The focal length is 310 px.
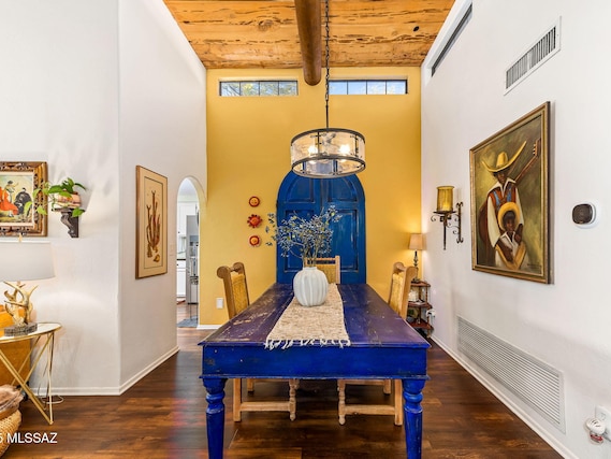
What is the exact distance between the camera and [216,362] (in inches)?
60.2

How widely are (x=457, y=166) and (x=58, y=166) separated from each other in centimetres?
372

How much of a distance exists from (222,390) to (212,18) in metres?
3.77

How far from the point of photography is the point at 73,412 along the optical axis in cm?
233

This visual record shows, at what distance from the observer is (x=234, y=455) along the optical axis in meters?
1.86

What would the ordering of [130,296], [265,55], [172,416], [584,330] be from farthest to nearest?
[265,55], [130,296], [172,416], [584,330]

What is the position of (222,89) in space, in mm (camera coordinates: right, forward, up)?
(-1227, 4627, 2073)

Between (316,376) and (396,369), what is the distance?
1.29ft

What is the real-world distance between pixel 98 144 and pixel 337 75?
10.8ft

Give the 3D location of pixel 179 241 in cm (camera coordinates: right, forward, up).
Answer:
(-288, 716, -27)

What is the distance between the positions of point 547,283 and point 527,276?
17cm

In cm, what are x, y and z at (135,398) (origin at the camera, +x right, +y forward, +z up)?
(-137, 252, -136)

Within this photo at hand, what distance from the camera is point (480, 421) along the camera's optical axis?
215 centimetres

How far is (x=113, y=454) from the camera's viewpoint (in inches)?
74.0

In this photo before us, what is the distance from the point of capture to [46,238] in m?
2.59

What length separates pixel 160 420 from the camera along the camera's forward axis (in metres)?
2.21

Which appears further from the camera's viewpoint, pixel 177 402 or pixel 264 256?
pixel 264 256

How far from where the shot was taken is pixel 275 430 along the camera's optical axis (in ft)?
6.85

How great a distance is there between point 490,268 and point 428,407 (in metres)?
1.20

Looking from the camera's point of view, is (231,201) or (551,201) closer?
(551,201)

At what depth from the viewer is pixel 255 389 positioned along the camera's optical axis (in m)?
2.69

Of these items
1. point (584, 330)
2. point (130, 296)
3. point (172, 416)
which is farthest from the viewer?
point (130, 296)

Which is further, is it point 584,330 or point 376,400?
point 376,400
